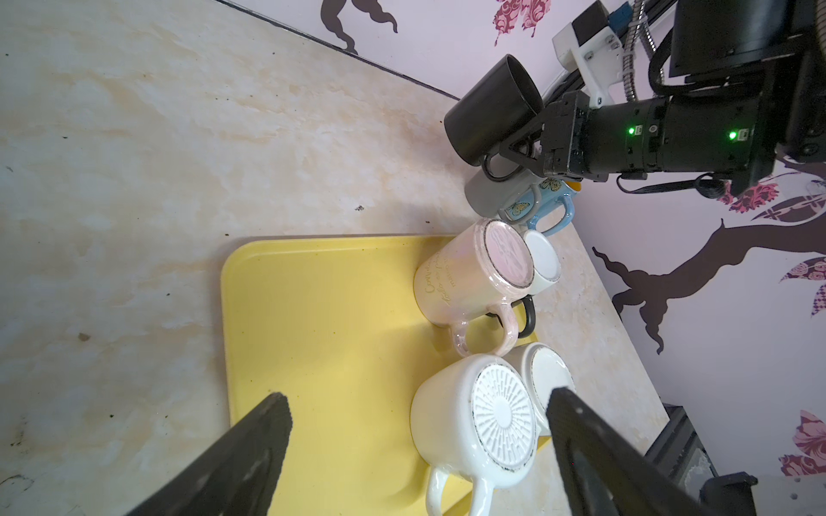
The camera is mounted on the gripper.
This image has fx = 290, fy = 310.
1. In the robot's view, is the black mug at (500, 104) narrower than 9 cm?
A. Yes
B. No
A
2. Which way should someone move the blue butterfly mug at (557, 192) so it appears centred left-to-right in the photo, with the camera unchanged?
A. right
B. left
B
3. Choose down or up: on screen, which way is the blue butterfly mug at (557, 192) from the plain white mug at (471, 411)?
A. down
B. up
B
